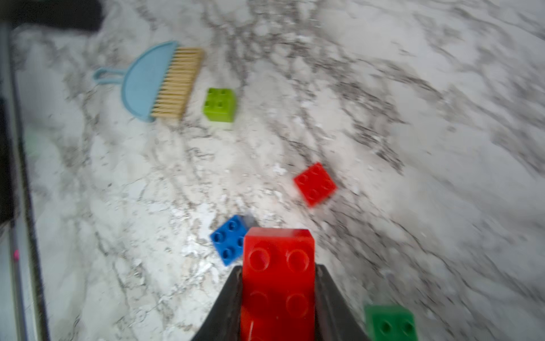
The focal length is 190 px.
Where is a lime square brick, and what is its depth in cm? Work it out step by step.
Pixel: (220, 103)
Edges: (204, 103), (236, 106)
Apparent span = √((236 − 204)² + (106 − 103)²) = 32 px
Real span ≈ 3.7 cm
Distance = focal length × real span ÷ apparent span = 190 × 3.7 ÷ 32 = 22.0 cm
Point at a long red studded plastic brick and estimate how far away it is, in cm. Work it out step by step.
Pixel: (277, 310)
Edges: (242, 283), (314, 284)
Apparent span = √((314 − 242)² + (284 − 283)²) = 72 px
Real span ≈ 3.1 cm
Distance = focal length × real span ÷ apparent span = 190 × 3.1 ÷ 72 = 8.2 cm
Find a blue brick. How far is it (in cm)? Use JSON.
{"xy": [228, 237], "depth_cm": 17.6}
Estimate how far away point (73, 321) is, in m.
0.188
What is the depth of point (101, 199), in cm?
22.4
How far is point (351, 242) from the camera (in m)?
0.183
